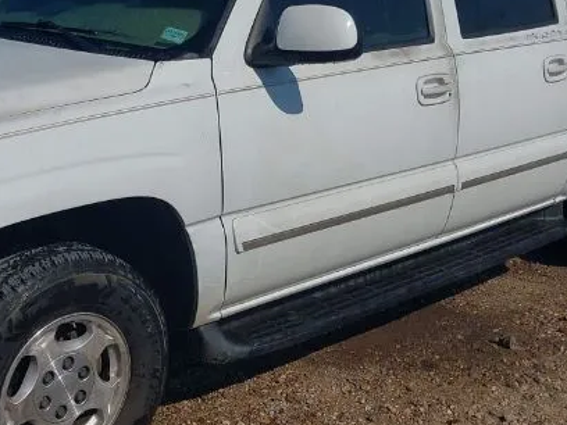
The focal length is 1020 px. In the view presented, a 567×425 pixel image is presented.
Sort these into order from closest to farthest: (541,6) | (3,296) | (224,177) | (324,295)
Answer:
(3,296) → (224,177) → (324,295) → (541,6)

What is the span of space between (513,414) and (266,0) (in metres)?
1.83

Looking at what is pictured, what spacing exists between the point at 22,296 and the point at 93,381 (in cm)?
47

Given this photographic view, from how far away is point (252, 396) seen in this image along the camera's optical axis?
4.03 meters

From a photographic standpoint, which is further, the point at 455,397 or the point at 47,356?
the point at 455,397

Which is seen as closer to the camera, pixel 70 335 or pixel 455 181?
pixel 70 335

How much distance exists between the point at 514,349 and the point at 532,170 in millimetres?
811

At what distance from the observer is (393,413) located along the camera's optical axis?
398 cm

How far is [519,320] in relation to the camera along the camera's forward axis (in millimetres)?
4973

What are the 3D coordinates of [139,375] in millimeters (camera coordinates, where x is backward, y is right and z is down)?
(-3275, -460, 522)

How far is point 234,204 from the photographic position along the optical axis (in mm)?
3394

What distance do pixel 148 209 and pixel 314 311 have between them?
91cm

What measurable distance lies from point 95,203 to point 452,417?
1.73 metres

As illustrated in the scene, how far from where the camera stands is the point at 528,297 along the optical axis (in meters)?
5.27

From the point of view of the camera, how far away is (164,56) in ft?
10.9

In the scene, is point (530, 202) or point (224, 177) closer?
point (224, 177)

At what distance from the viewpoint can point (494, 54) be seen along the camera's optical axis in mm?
4378

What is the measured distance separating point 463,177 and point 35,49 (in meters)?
1.85

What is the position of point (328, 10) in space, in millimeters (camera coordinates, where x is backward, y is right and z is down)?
(-3327, 148, -659)

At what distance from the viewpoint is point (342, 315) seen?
3881mm

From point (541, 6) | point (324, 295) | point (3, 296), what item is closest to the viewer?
point (3, 296)

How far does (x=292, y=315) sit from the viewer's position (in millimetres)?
3788

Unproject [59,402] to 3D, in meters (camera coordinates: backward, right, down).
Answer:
(-3.09, -0.68, 0.58)
